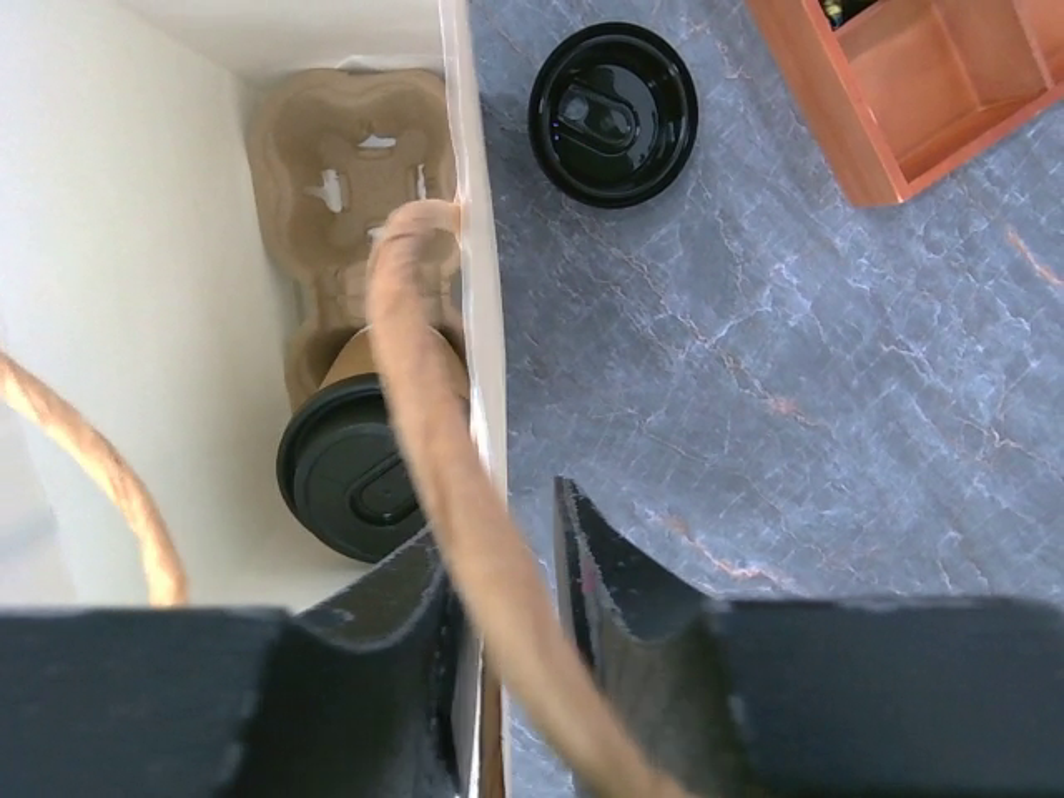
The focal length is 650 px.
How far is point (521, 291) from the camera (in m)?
0.374
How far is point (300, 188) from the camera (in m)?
0.327
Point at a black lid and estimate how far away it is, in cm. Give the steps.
Position in the image: (615, 103)
Edge pixels: (529, 115), (697, 115)
Size in pixels = 697 − 529 = 168 px
Actual size ≈ 8.8 cm
Depth = focal length × actual size ÷ size in pixels = 650 × 8.8 ÷ 168 = 34.0 cm
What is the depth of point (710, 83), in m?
0.354
